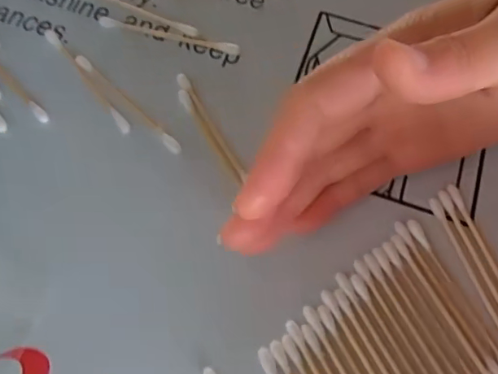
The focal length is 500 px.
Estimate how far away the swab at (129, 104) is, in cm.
23.2
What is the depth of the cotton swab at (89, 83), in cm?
23.8
